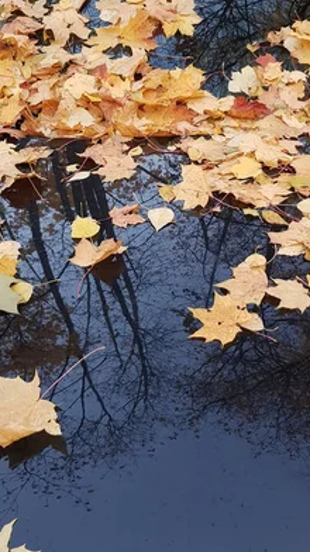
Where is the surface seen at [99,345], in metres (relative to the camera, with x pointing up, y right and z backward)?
(-0.14, -0.11, -1.28)

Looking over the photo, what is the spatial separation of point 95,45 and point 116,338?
5.22ft

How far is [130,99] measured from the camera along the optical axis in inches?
86.1

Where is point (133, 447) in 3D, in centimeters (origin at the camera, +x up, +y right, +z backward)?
(-29, -4, -108)

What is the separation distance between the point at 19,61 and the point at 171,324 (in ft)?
5.15

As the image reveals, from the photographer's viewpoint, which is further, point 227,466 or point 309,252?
point 309,252

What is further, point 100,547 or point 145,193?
point 145,193

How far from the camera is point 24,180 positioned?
6.22 ft

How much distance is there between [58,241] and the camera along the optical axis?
5.30 feet

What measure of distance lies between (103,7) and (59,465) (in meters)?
2.12

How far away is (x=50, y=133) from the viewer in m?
2.17

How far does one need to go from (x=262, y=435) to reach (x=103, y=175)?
104 cm

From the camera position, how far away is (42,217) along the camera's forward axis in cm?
172

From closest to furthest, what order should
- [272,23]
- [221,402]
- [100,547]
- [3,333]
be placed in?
[100,547], [221,402], [3,333], [272,23]

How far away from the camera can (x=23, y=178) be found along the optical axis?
6.24 ft

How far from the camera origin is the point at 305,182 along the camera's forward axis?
1.81 meters

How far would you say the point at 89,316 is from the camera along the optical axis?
137cm

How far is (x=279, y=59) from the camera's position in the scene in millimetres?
2437

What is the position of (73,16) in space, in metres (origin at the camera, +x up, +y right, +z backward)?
(1.08, -0.34, -2.58)

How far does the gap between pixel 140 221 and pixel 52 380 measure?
1.93ft

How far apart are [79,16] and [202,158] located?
1.07m

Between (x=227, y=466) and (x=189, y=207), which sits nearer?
(x=227, y=466)

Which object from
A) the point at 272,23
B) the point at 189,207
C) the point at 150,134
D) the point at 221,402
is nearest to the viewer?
the point at 221,402
